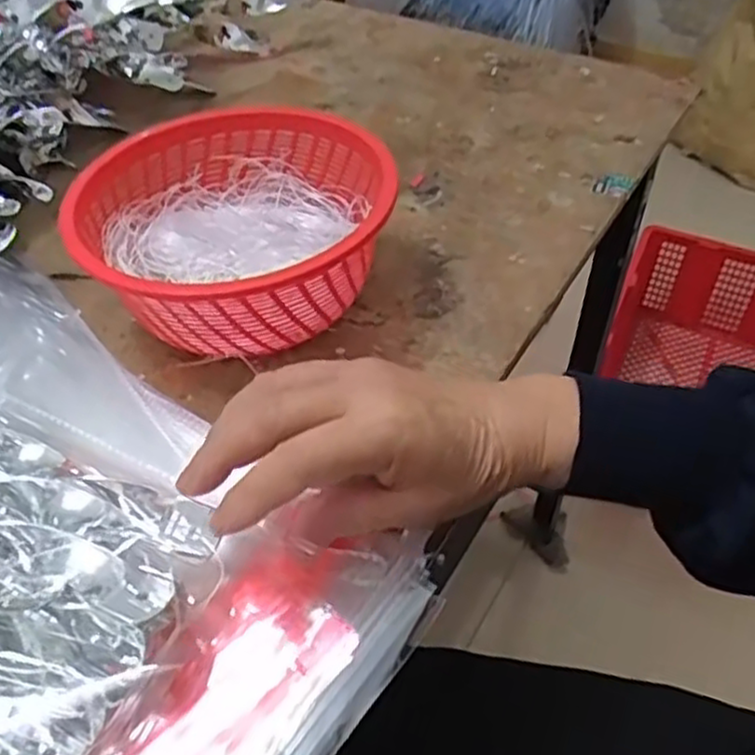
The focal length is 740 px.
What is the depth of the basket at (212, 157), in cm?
43.7
